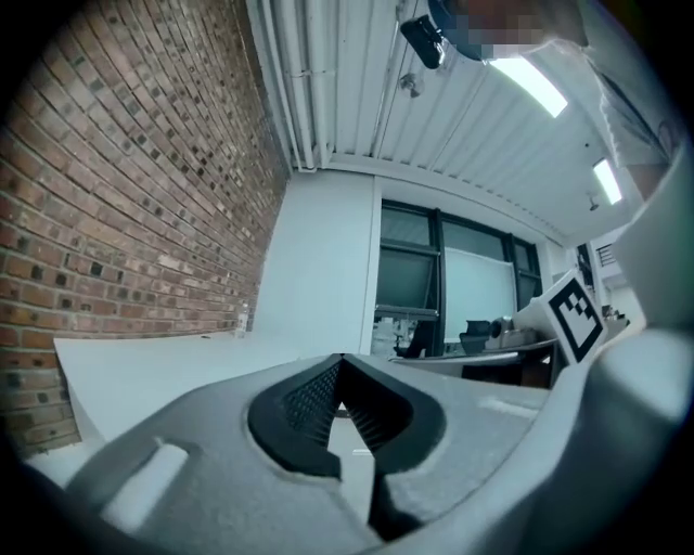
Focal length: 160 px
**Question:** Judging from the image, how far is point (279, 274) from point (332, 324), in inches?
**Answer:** 28.4in.

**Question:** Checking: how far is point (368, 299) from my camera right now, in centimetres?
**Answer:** 158.0cm.

